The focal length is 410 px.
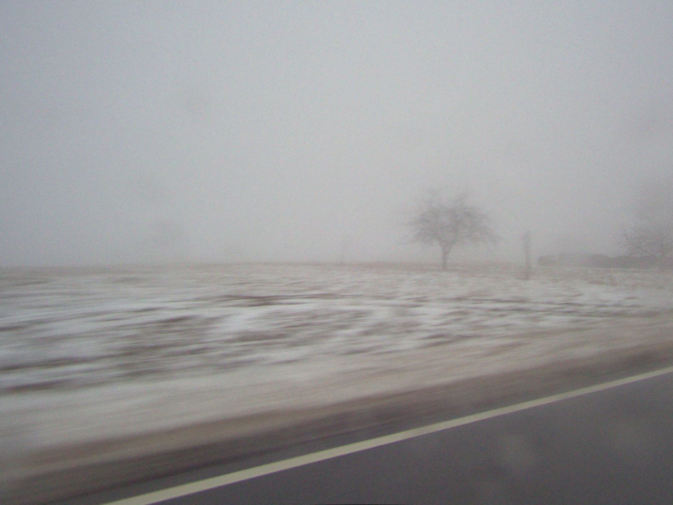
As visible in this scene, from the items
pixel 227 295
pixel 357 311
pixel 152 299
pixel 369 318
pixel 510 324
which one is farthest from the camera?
pixel 227 295

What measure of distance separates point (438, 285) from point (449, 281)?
10.5 ft

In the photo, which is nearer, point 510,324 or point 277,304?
point 510,324

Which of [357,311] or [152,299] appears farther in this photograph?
[152,299]

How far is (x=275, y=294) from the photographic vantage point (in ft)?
45.1

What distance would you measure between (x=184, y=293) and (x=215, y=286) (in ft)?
5.96

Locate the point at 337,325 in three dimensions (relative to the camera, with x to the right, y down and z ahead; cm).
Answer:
(4, 144, 849)

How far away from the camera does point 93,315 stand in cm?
889

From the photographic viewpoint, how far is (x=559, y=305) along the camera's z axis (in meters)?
11.7

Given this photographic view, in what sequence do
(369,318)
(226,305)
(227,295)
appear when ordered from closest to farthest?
(369,318)
(226,305)
(227,295)

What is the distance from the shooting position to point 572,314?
1053 cm

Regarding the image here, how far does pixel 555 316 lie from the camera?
1025 centimetres

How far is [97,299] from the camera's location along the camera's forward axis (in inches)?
462

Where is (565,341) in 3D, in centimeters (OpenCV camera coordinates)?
(385, 143, 670)

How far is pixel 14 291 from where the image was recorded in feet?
44.0

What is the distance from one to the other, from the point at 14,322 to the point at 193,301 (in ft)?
14.1

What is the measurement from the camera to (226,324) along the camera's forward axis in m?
8.61

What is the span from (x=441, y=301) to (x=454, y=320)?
3687mm

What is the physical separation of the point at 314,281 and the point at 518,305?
9947 mm

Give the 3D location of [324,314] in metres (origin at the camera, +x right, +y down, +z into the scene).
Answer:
(-0.27, 1.37, 9.61)

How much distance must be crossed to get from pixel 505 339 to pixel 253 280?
47.8ft

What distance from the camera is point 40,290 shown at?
13615 millimetres

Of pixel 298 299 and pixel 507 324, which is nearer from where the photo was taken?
pixel 507 324
